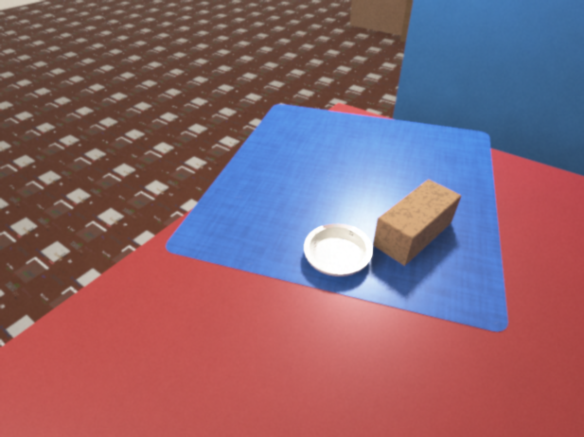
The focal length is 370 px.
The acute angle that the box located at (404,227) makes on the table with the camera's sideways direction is 43 deg.
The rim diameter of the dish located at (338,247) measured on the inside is 49 mm.
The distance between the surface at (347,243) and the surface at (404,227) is 54 mm.
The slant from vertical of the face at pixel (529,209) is 90 deg.
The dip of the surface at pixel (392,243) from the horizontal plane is 90 deg.
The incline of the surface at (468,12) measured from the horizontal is 90 deg.
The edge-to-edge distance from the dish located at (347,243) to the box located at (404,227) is 5 mm.
